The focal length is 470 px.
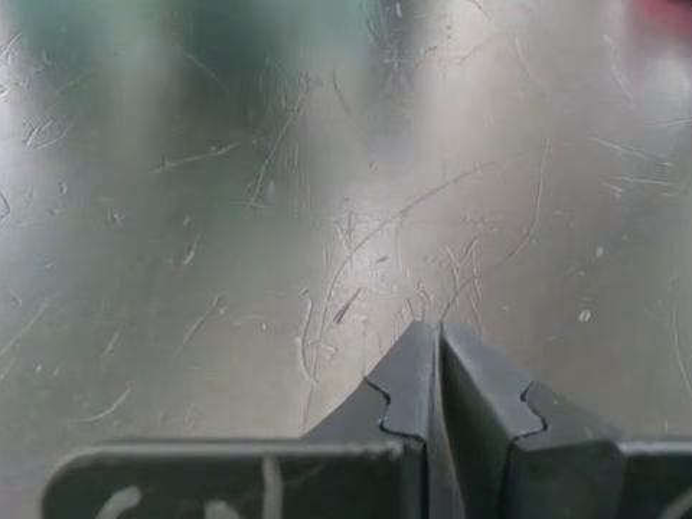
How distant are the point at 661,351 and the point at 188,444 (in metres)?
0.131

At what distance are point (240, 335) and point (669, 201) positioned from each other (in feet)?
0.483

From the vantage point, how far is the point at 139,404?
0.127 meters

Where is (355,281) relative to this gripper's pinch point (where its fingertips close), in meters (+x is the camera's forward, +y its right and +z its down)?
(0.034, -0.018, -0.013)

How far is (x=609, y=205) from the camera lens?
0.150 m

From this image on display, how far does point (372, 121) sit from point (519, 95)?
6.1cm

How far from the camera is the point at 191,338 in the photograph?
0.136m

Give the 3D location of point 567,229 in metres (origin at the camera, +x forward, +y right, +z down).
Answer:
(0.145, 0.072, -0.010)

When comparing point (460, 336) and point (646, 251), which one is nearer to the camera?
point (460, 336)

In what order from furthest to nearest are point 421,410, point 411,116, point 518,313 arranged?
point 411,116
point 518,313
point 421,410

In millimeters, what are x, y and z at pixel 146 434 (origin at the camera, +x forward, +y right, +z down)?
(122, -50, 44)

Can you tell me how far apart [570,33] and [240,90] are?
0.149 m

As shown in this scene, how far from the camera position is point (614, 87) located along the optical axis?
182 millimetres

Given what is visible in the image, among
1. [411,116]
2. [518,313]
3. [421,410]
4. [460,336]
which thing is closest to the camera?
[421,410]

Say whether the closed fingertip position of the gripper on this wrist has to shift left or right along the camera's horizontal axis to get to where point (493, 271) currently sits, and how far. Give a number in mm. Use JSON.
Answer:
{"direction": "right", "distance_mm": 24}

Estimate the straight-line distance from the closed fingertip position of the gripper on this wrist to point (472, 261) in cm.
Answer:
4.3

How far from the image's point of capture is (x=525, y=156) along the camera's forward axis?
0.164m

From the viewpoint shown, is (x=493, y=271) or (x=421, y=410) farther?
(x=493, y=271)

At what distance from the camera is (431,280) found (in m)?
0.139

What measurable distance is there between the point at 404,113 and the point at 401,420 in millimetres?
144

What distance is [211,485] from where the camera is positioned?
0.037 metres

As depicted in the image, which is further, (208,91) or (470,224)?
(208,91)

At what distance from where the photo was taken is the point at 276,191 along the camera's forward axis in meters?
0.163

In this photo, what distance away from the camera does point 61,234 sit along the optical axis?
159mm

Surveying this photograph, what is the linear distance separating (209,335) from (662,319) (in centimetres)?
13.0

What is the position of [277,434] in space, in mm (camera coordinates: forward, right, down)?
(119, -17, 44)

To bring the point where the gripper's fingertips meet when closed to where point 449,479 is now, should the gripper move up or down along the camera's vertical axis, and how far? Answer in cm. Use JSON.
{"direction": "down", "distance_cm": 3.2}
